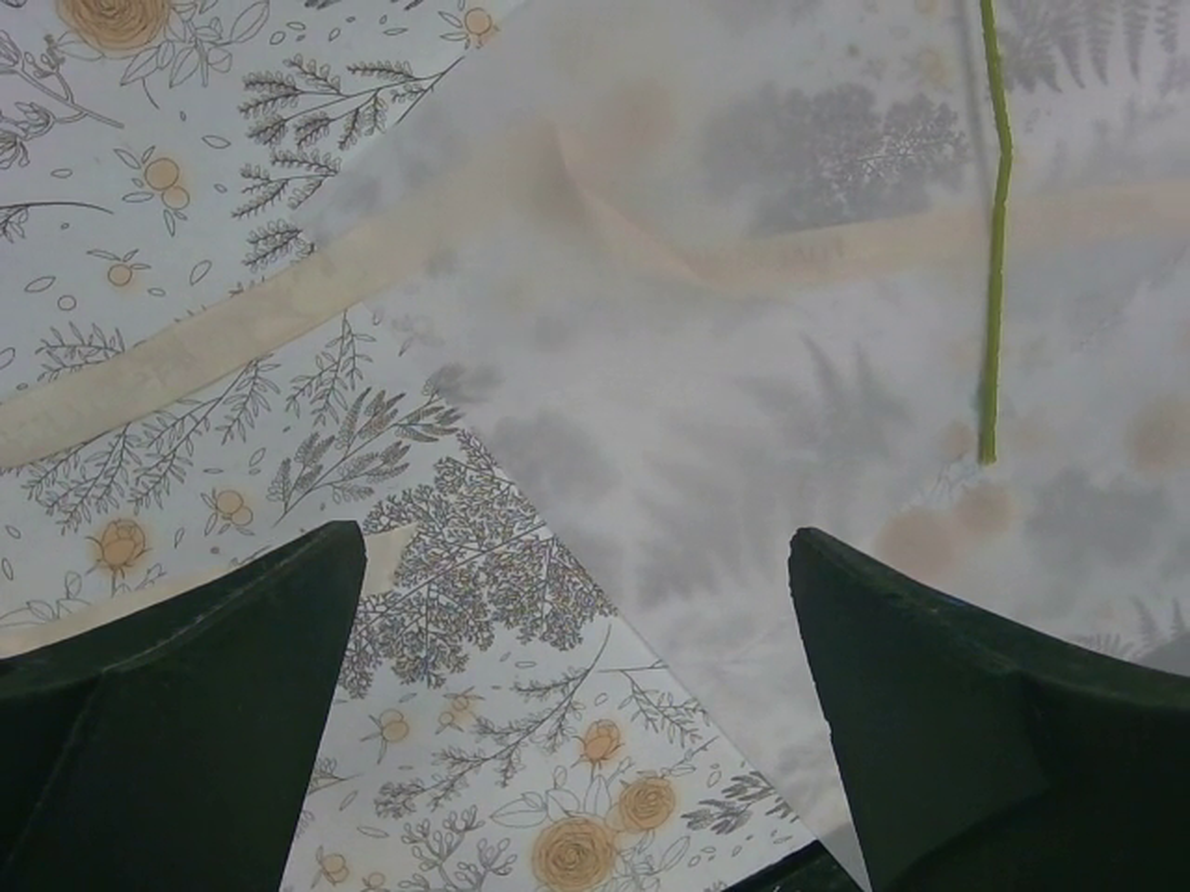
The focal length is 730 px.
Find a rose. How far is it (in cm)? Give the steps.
Position in the image: (571, 850)
Endpoints: (532, 853), (614, 853)
Apparent size = 614 − 532 = 82 px
Physical size ≈ 3.9 cm
Distance = focal length × physical size ÷ apparent size = 730 × 3.9 ÷ 82 = 34.7 cm
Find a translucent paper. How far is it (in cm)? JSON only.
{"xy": [709, 316], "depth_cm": 32.2}
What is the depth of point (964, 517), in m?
0.353
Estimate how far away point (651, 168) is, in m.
0.312
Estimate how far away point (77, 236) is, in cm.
27.7
